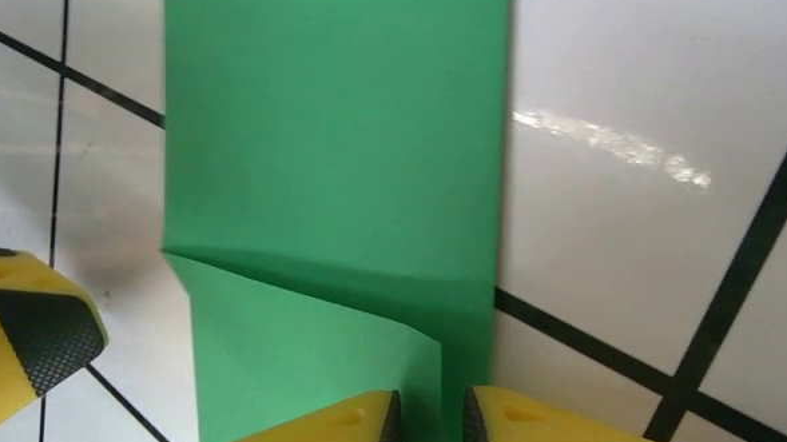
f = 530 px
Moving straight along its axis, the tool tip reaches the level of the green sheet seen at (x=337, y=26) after 4.9 cm.
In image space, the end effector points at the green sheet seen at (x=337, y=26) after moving up.
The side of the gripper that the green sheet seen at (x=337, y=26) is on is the left.
